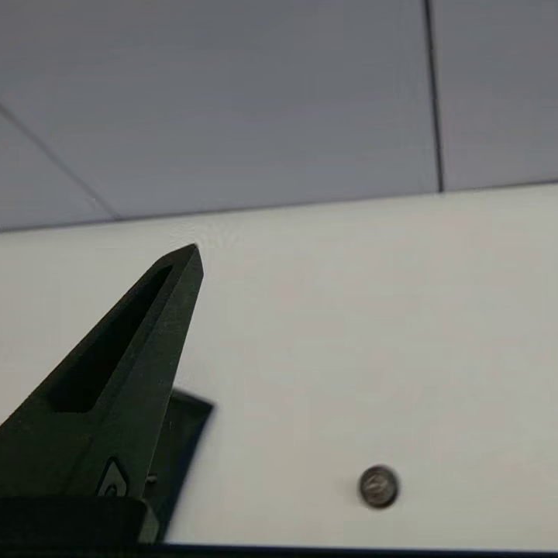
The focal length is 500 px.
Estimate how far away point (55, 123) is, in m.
0.50
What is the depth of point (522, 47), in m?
0.40
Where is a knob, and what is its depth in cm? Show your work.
Pixel: (378, 487)
Edges: (361, 495), (397, 479)
Size in pixels = sqrt((397 - 361)^2 + (495 - 479)^2) = 39 px
True size ≈ 3.3 cm
Distance from the camera = focal length * true size / size in pixels = 500 * 3.3 / 39 = 42.3 cm
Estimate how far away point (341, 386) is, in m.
0.47
